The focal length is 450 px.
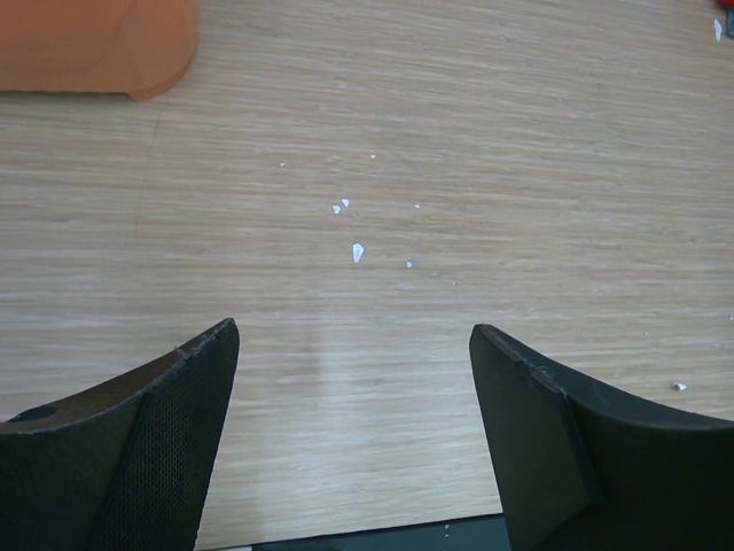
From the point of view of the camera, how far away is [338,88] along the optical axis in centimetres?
40.7

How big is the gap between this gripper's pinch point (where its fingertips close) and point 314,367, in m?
0.223

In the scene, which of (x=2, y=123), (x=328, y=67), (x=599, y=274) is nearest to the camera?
(x=2, y=123)

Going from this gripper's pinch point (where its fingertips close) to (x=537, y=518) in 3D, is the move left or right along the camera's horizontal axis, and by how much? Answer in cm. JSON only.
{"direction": "right", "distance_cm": 4.0}

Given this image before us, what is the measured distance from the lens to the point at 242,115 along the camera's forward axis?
1.253 feet

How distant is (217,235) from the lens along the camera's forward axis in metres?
0.361

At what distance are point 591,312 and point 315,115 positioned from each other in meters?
0.317

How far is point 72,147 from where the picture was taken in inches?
13.62

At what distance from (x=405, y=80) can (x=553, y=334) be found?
27.5cm

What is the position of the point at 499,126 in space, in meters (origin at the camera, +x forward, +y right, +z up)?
(0.441, 0.129, 0.148)

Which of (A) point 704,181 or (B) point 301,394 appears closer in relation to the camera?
(B) point 301,394

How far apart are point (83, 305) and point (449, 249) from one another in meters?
0.297

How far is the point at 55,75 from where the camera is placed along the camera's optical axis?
31.3 cm

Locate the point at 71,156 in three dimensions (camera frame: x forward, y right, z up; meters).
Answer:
(0.345, -0.229, 0.094)

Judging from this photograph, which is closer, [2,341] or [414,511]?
[2,341]

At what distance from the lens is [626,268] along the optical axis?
449 millimetres

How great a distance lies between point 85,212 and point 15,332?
3.86 inches

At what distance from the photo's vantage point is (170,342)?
1.116 feet

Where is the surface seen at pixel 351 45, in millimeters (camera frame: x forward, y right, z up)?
(418, -15, 217)

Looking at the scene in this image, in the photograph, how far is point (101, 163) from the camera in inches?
13.73

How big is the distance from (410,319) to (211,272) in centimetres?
16.8

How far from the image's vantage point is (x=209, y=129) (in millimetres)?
373

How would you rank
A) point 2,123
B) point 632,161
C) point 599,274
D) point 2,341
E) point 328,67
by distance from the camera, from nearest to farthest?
point 2,341 < point 2,123 < point 328,67 < point 599,274 < point 632,161

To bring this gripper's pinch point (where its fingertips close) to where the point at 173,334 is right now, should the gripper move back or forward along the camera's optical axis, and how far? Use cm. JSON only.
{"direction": "forward", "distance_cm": 19.2}

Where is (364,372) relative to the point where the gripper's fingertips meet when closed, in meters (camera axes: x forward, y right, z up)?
(0.221, 0.000, -0.059)

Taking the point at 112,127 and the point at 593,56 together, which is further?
the point at 593,56

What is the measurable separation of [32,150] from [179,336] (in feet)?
0.591
